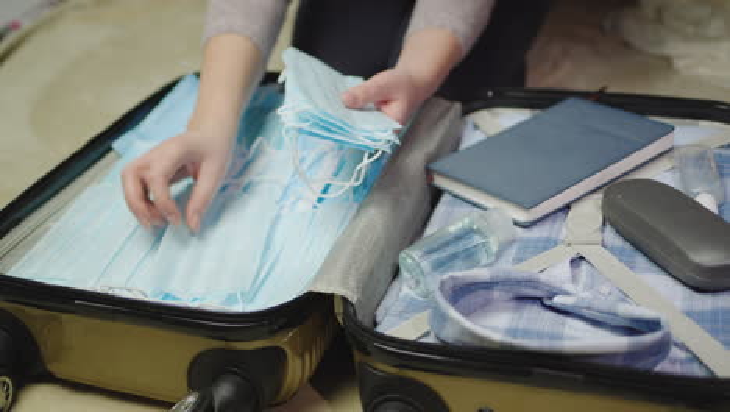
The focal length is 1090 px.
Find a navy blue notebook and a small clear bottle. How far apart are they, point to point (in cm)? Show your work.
Navy blue notebook: pixel (551, 158), depth ≈ 90.6 cm
Small clear bottle: pixel (456, 248), depth ≈ 83.9 cm
Difference in the image plane ≈ 11.2 cm
Depth difference = 90.6 - 83.9 = 6.7 cm
Total distance = √(difference in the image plane² + depth difference²) = √(11.2² + 6.7²) = 13.1 cm
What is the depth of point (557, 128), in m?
0.94
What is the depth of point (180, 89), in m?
1.10
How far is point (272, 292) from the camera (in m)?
0.85
